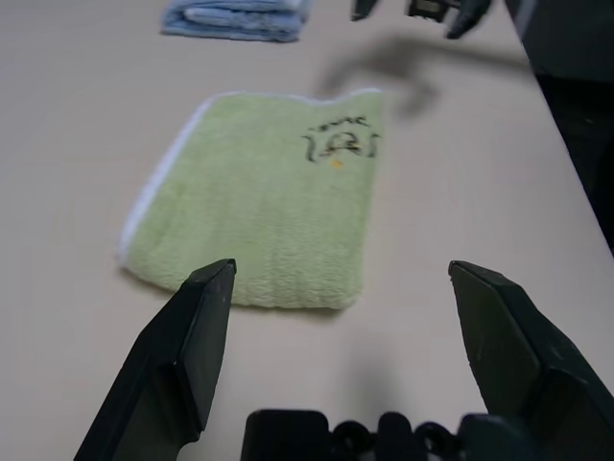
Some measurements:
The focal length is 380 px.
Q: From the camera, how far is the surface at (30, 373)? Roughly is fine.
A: Judging by eye, the surface at (30, 373) is 178 millimeters from the camera.
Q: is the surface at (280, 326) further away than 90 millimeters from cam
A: yes
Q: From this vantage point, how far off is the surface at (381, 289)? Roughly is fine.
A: Judging by eye, the surface at (381, 289) is 222 millimeters from the camera.
